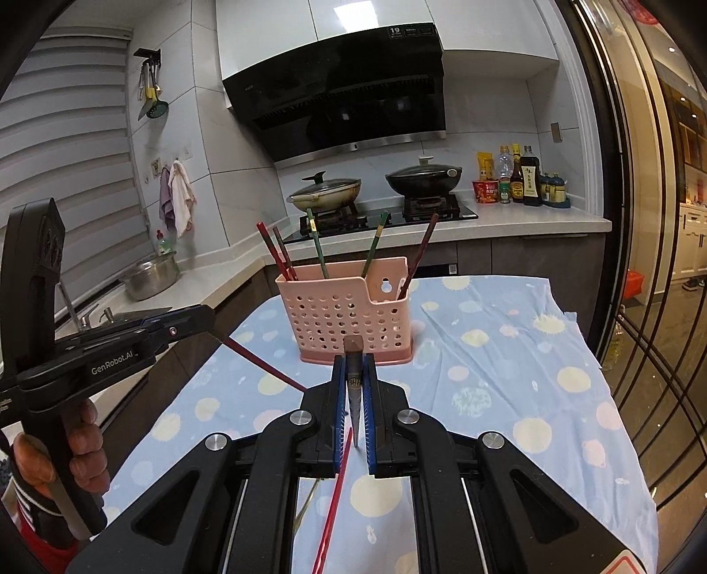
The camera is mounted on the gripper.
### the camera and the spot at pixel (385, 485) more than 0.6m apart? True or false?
False

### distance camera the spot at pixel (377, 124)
~1.09m

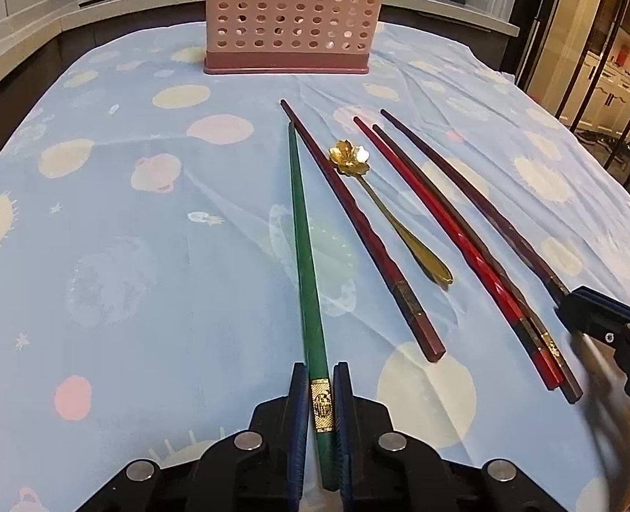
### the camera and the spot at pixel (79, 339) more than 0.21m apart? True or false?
False

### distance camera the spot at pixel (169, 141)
~0.23m

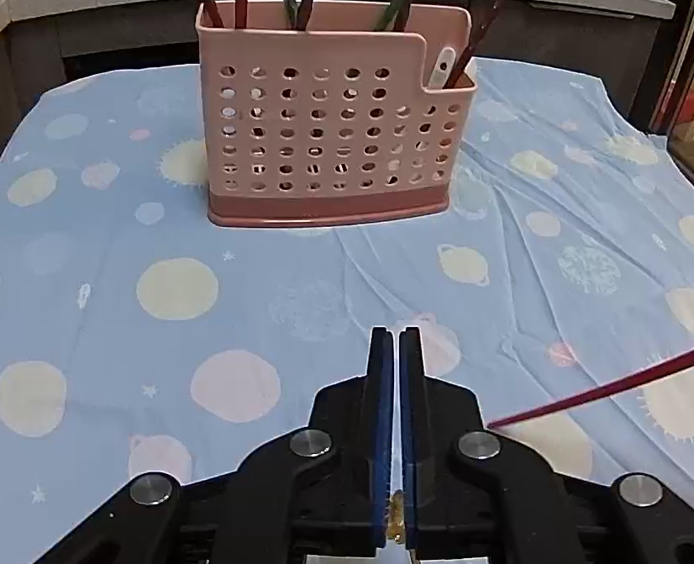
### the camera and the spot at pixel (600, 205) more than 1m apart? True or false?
False

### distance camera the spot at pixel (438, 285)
~0.34m

